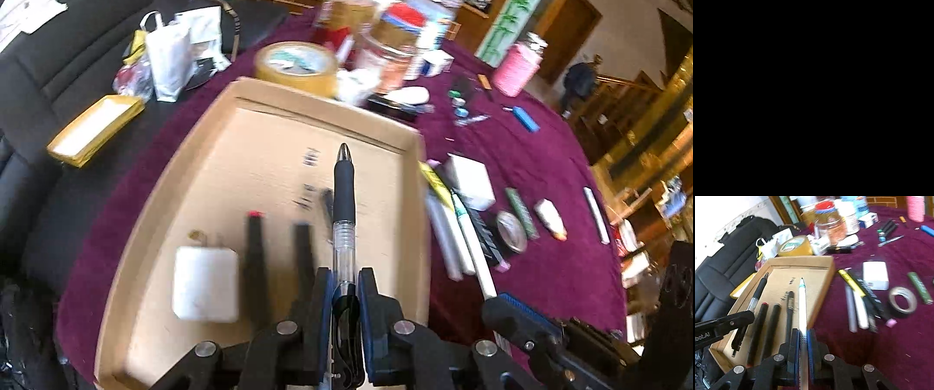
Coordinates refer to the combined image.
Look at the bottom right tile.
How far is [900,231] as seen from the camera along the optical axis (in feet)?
1.128

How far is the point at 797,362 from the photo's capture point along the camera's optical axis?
7.5 centimetres

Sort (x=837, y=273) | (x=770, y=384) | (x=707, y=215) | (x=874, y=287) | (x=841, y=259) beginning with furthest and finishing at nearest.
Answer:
(x=707, y=215)
(x=841, y=259)
(x=837, y=273)
(x=874, y=287)
(x=770, y=384)

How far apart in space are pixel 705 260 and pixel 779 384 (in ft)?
4.229

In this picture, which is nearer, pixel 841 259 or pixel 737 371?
pixel 737 371

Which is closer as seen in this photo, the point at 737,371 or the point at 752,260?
the point at 737,371

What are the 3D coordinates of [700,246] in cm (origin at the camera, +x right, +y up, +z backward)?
(-111.9, 48.8, -84.5)

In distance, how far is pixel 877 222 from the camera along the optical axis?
0.416 metres

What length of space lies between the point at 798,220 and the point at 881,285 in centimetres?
160.4

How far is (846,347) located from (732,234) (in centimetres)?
140.2

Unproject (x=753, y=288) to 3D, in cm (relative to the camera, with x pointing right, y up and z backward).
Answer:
(-16.7, 1.4, -32.6)

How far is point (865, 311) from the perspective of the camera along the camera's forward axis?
0.209 m

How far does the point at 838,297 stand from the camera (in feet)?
0.845

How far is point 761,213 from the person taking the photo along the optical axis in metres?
1.399

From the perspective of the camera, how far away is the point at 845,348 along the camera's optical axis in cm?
18.8

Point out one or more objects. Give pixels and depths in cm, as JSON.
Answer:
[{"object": "white pen", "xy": [803, 305], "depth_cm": 14.1}]

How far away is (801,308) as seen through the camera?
0.452 ft

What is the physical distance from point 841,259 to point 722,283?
1024 millimetres
